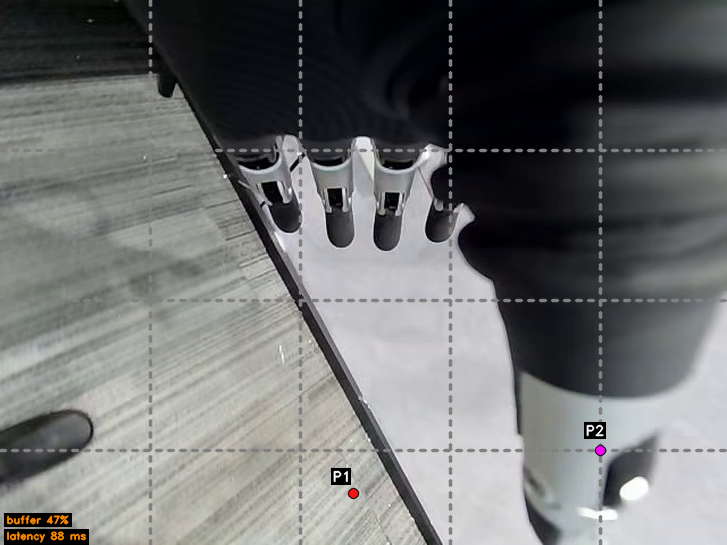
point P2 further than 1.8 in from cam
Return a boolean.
True
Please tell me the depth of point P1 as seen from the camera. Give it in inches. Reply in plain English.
Point P1 has a depth from the camera of 27.8 in.
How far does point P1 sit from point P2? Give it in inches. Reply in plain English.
The vector from point P2 to point P1 has a length of 29.6 in.
